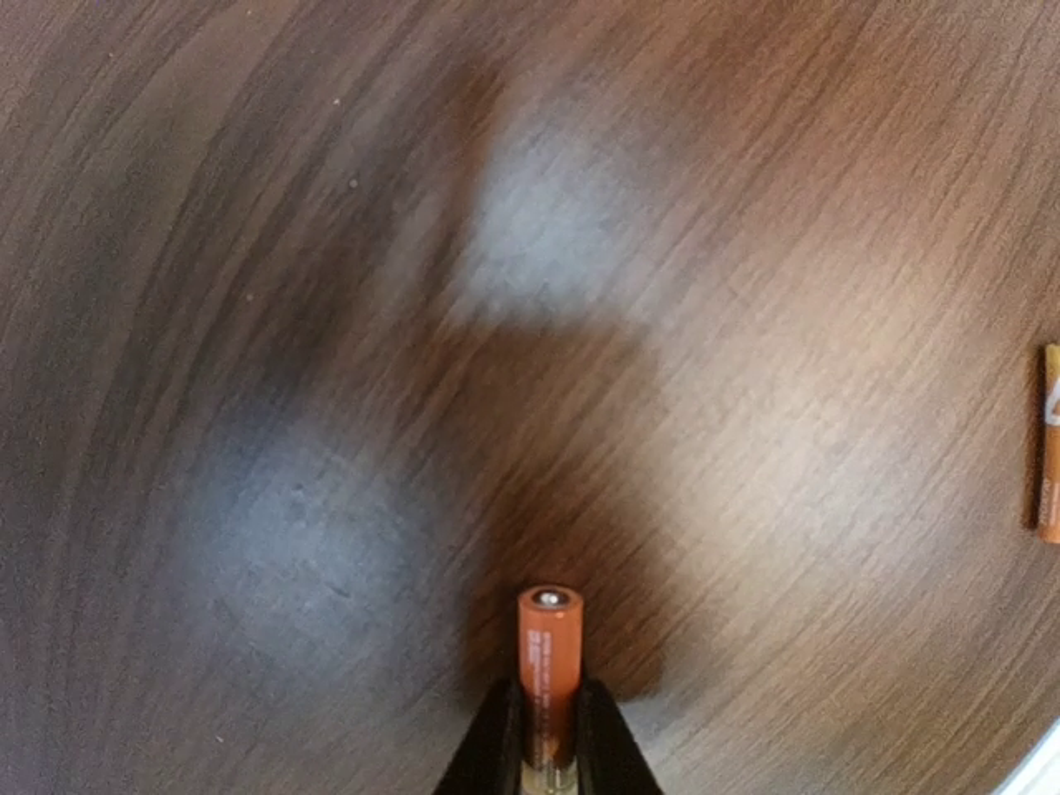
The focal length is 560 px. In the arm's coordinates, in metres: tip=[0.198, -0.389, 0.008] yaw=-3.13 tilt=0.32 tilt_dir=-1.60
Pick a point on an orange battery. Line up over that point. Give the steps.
Orange battery: at (550, 608)
Spot straight below the gripper: (550, 702)
Gap right in the picture ~ 0.000 m
Gap up in the picture ~ 0.022 m
Picture right, in the arm's axes = (cos(yaw), sin(yaw)) = (cos(-3.13), sin(-3.13)) = (-1.000, -0.012)
Picture up, in the arm's axes = (-sin(yaw), cos(yaw)) = (0.012, -1.000)
Move = gap right * picture right + gap up * picture up = 0.000 * (-1.000, -0.012) + 0.022 * (0.012, -1.000) = (0.000, -0.022) m
Goal = tip + move = (0.198, -0.389) + (0.000, -0.022) = (0.198, -0.411) m
Distance to move = sqrt(0.000**2 + (-0.022)**2) = 0.022 m
Already lined up (within 0.02 m)? 0.022 >= 0.02, so no
